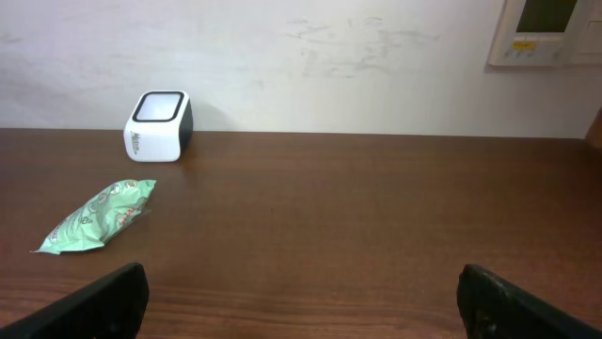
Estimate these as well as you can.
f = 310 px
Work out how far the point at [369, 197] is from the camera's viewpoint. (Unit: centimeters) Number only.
43
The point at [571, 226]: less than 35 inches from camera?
Yep
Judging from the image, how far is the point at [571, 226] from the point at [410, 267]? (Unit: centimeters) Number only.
24
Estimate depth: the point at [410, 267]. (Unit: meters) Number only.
0.32
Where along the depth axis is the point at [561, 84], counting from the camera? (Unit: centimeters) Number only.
58
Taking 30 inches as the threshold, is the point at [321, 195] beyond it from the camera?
Nope
